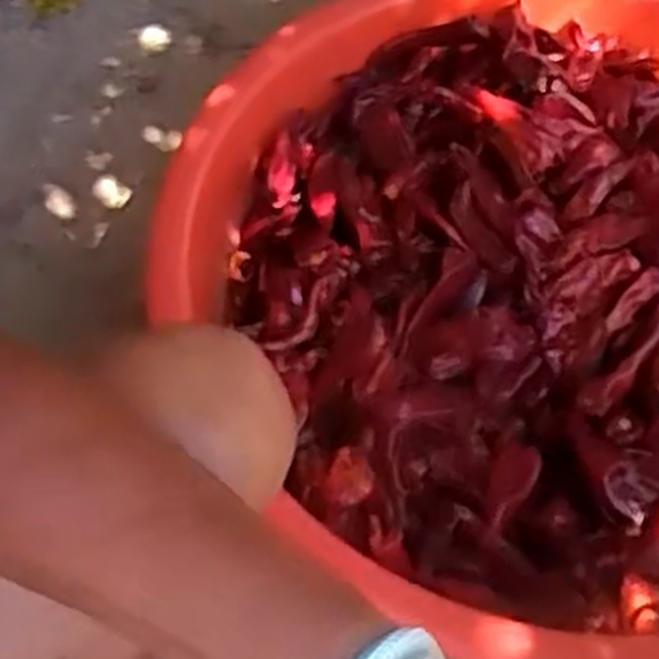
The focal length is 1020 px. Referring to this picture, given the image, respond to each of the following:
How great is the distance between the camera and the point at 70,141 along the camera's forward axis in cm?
104.7

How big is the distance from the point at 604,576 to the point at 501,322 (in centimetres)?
17.5

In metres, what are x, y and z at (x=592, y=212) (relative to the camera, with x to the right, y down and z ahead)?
(0.192, -0.087, 0.767)

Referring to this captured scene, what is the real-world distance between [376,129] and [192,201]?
158mm

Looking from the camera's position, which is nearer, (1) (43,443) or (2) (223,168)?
(1) (43,443)

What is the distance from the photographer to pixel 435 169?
2.638ft

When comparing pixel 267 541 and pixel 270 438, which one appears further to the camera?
pixel 270 438

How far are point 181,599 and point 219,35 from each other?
91.2 centimetres

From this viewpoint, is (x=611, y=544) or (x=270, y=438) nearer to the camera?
(x=270, y=438)

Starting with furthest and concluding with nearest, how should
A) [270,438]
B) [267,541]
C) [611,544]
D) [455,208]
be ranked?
[455,208], [611,544], [270,438], [267,541]

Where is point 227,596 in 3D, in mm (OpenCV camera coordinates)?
(-31, 81, 315)

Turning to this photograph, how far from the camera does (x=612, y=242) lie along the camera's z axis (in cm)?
73.9

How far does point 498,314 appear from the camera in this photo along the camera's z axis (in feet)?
2.331

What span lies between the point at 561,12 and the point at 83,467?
0.689 metres

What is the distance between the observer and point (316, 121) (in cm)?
84.5

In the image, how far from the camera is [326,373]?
2.368 ft

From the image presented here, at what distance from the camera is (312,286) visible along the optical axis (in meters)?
0.745

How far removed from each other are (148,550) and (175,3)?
925mm

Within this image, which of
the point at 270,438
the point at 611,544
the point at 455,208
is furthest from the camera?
the point at 455,208

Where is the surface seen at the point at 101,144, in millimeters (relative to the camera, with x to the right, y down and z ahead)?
(-239, -194, 1047)

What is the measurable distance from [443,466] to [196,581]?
0.412m

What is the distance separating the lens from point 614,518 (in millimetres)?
678

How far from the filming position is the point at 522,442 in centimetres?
73.9
